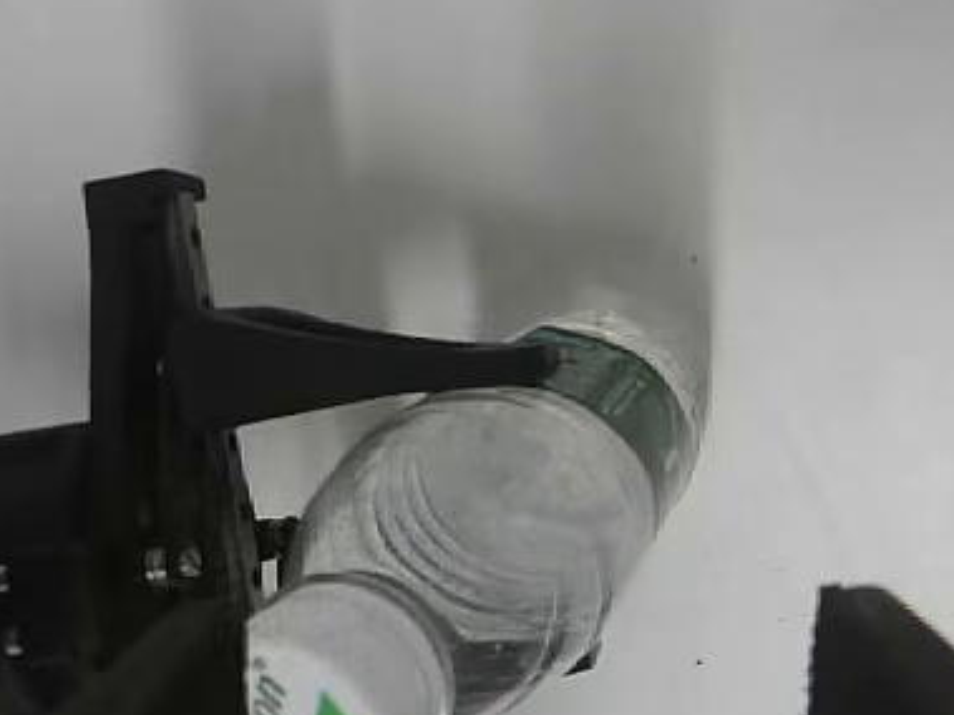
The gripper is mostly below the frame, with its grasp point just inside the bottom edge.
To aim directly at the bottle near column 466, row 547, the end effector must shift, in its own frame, down.
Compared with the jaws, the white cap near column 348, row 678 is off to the left.
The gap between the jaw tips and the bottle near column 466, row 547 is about 82 millimeters.
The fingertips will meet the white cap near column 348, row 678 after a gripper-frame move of 23 millimeters left, 25 millimeters down and 36 millimeters forward.
